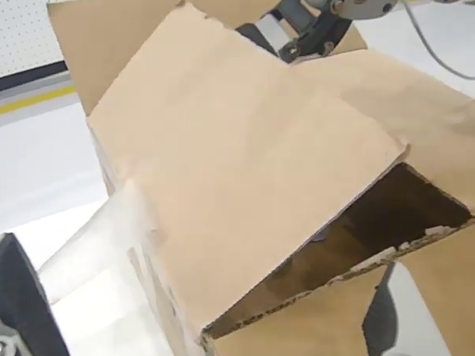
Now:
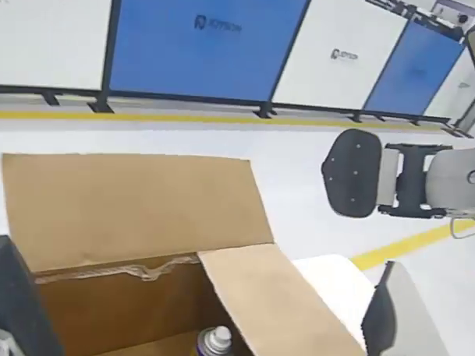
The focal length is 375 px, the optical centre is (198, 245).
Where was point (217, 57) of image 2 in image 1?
out of view
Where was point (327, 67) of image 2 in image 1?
out of view
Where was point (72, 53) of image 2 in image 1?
hidden
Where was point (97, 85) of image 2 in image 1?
hidden
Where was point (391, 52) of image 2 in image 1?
out of view
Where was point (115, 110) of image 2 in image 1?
hidden
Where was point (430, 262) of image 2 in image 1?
out of view
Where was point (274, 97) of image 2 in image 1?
out of view
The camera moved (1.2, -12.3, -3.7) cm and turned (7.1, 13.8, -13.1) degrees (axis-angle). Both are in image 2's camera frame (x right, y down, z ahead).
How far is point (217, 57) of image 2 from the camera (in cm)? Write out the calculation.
Match in image 1: out of view, so can't triangulate
Depth ≈ 262.6 cm
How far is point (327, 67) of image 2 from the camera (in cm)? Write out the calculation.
Match in image 1: out of view, so can't triangulate
Depth ≈ 323.0 cm
